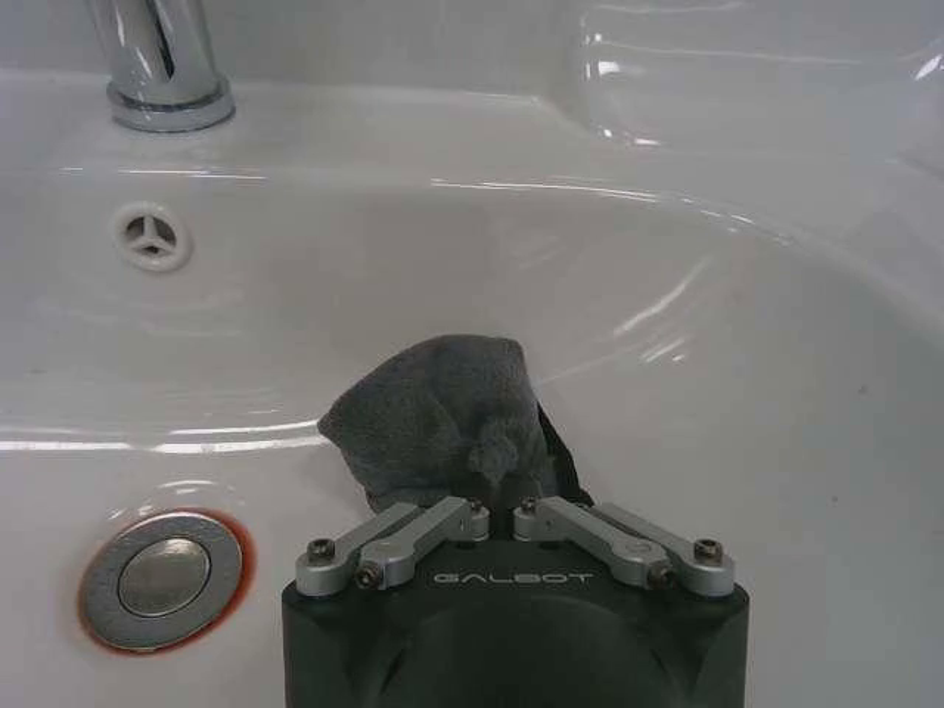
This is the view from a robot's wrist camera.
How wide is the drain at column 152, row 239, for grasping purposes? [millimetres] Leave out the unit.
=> 30
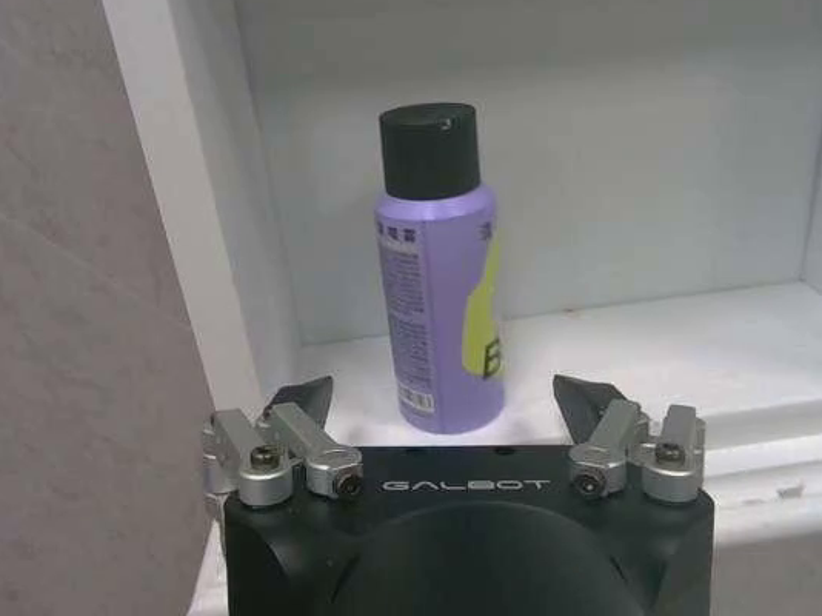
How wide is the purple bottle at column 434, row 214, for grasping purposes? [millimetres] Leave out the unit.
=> 42
